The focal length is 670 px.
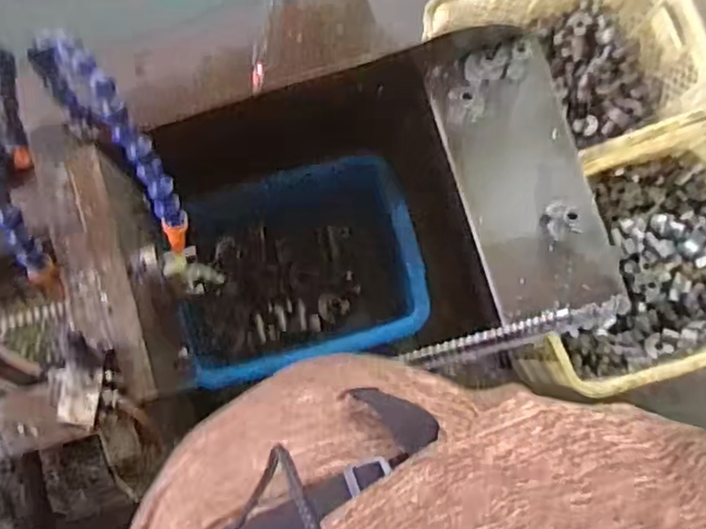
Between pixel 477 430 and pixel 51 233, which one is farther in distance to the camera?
pixel 51 233

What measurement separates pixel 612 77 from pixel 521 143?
0.56m

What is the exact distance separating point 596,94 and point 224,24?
85.9cm

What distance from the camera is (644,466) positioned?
1.084 feet

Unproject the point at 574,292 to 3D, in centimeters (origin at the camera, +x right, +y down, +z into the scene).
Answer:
(25.6, 3.3, 80.9)

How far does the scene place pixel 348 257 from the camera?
3.085 ft

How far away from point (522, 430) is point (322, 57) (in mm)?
1351

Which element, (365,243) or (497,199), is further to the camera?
(365,243)

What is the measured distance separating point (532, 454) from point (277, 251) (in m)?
0.62

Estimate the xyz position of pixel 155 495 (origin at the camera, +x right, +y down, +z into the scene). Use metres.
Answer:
(-0.138, 0.162, 0.456)

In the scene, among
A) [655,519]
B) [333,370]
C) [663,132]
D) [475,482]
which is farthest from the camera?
[663,132]

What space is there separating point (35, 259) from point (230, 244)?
12.85 inches

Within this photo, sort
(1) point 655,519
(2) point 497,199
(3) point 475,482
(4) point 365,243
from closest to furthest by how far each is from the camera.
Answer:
(1) point 655,519, (3) point 475,482, (2) point 497,199, (4) point 365,243

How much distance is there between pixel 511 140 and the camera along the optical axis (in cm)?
83.8

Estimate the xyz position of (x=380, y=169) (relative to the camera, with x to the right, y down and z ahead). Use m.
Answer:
(0.036, -0.129, 0.911)

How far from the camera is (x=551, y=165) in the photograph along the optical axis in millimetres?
840

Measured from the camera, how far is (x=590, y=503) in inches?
12.27

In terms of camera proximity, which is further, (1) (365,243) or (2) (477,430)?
(1) (365,243)

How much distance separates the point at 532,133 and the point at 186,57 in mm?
1021

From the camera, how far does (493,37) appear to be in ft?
2.67

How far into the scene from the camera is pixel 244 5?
5.241 ft

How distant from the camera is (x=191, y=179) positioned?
2.813 ft

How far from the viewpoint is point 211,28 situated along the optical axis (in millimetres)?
1590
